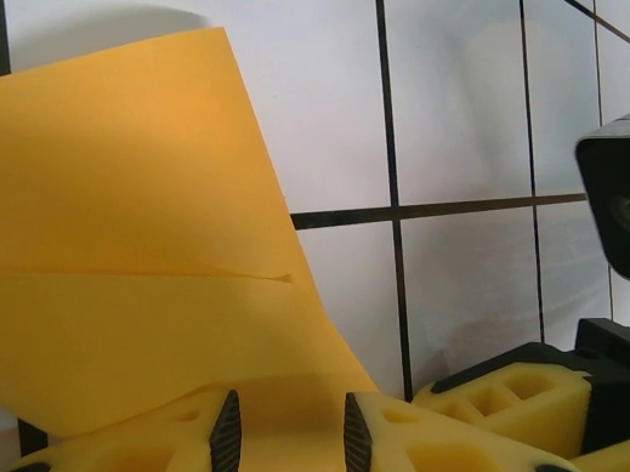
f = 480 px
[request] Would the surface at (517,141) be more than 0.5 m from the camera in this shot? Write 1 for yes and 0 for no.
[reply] 0
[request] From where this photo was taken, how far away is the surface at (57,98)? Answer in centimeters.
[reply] ~7.3 cm
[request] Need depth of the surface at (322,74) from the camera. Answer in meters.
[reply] ~0.122 m
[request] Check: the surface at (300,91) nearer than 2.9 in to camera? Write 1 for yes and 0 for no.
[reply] 0
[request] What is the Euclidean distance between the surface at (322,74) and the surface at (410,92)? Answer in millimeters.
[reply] ~39 mm
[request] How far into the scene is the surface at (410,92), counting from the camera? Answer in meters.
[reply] ~0.149 m
